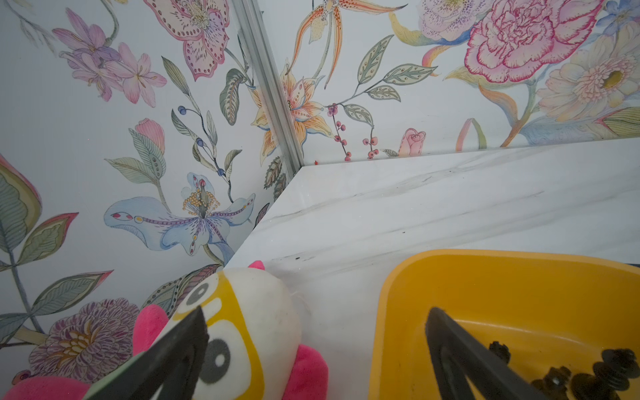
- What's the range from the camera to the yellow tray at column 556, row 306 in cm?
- Looks like 15.3 centimetres.
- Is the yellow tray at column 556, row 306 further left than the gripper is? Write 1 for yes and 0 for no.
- 0
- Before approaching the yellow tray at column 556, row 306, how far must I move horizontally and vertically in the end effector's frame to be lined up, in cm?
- It's 16.5 centimetres to the right and 4.5 centimetres down in the gripper's frame.
